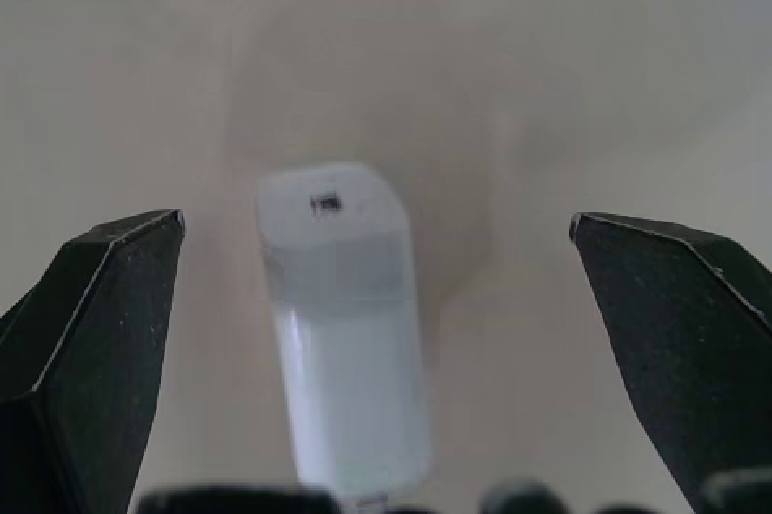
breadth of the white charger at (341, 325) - 25 mm
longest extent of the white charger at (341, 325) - 60 mm
